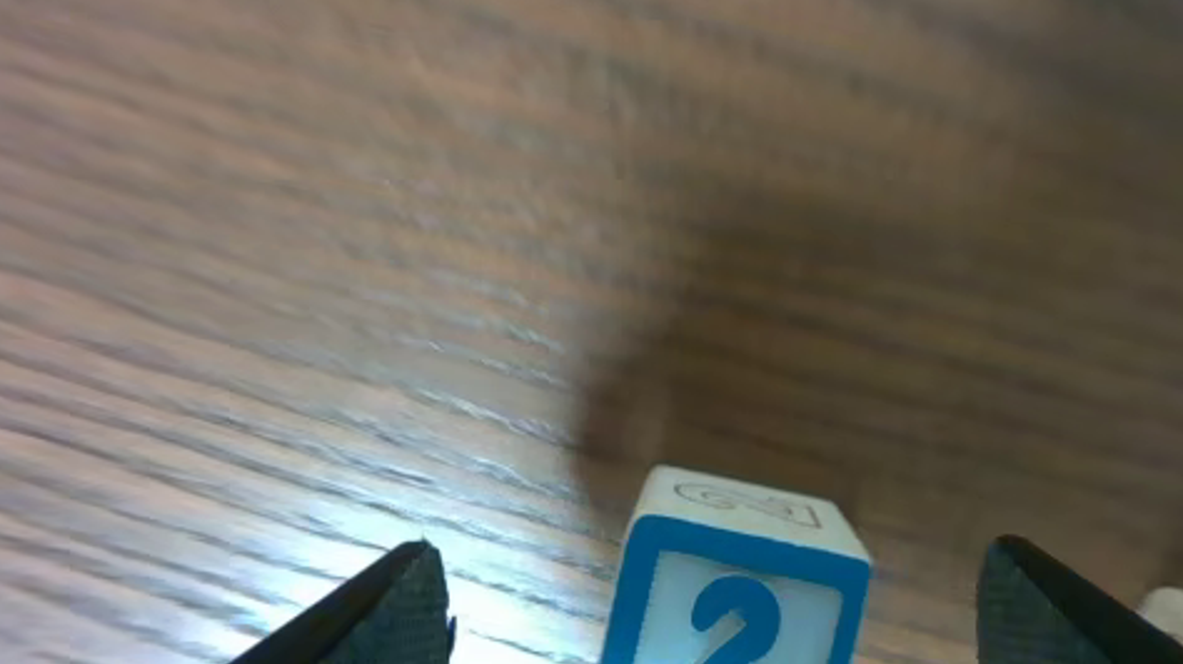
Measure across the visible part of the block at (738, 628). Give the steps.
True size ~ 2.8 cm
Edge pixels: (614, 602), (851, 652)
Apparent size = sqrt((851 - 614)**2 + (652 - 602)**2) = 242 px
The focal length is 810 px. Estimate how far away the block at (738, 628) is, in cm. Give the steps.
Depth = focal length * true size / apparent size = 810 * 2.8 / 242 = 9.4 cm
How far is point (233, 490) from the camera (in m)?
0.126
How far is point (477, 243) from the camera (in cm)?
12.7
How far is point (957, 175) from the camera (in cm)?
12.7
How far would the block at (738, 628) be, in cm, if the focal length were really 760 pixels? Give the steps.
Depth = focal length * true size / apparent size = 760 * 2.8 / 242 = 8.8 cm
